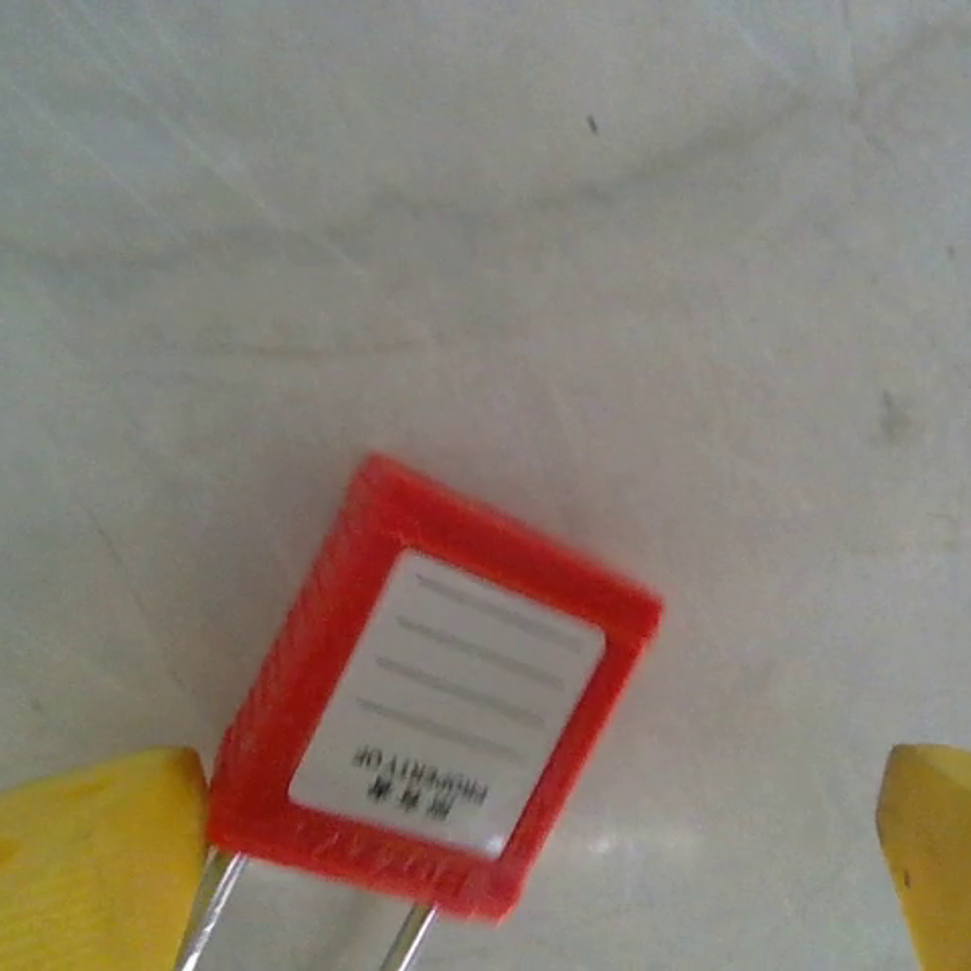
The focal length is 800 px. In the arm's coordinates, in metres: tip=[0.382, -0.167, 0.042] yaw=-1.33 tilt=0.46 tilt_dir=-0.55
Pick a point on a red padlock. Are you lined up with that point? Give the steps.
Red padlock: pixel (437, 698)
Going straight down, the gripper lands at: (530, 771)
Gap right in the picture ≈ -0.012 m
Gap up in the picture ≈ 0.011 m
Picture right, in the arm's axes = (cos(yaw), sin(yaw)) = (cos(-1.33), sin(-1.33)) = (0.238, -0.971)
Picture up, in the arm's axes = (-sin(yaw), cos(yaw)) = (0.971, 0.238)
Move = gap right * picture right + gap up * picture up = -0.012 * (0.238, -0.971) + 0.011 * (0.971, 0.238) = (0.008, 0.014) m
Goal = tip + move = (0.382, -0.167) + (0.008, 0.014) = (0.390, -0.153) m
Length of the move = sqrt(0.008^2 + 0.014^2) = 0.016 m
Lined up (within 0.02 m)? 0.016 < 0.02, so yes
